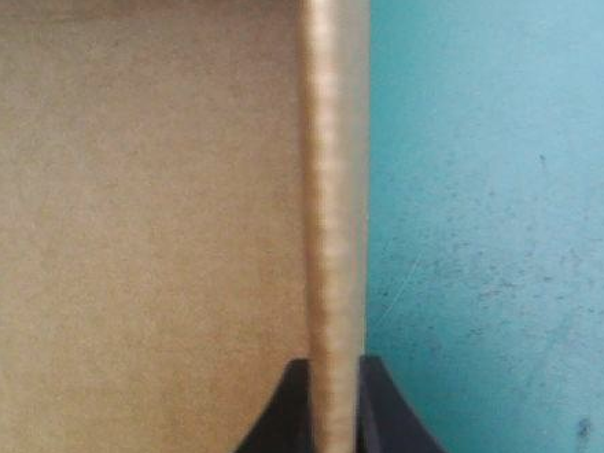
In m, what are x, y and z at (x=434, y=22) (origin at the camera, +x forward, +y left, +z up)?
(0.428, -0.084, 0.129)

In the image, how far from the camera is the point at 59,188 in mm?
200

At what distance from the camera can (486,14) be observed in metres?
0.418

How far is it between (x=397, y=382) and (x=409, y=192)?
0.110m

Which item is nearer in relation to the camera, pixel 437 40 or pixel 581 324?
pixel 581 324

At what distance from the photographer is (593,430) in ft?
1.077

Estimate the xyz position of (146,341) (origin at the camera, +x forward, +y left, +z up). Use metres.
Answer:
(0.198, 0.045, -0.033)

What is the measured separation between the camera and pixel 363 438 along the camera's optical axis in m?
0.090

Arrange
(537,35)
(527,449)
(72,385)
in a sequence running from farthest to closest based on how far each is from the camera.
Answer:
(537,35), (527,449), (72,385)

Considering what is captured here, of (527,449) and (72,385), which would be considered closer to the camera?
(72,385)

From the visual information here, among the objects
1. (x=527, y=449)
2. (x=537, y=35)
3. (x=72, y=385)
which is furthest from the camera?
(x=537, y=35)

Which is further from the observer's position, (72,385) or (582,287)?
(582,287)

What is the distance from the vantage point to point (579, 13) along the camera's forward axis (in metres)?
0.399

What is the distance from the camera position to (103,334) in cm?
20.1

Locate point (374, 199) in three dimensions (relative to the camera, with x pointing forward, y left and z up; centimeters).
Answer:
(40.3, -4.3, 1.6)

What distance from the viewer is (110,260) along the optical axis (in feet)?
0.650

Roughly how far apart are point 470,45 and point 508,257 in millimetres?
137

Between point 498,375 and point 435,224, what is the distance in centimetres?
9.0

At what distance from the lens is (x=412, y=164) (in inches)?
15.84

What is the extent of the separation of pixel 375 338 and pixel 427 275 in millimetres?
46

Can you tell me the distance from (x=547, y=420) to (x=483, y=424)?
0.031 metres

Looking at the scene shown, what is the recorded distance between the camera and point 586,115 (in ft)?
1.240

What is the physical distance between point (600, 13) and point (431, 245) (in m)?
0.169
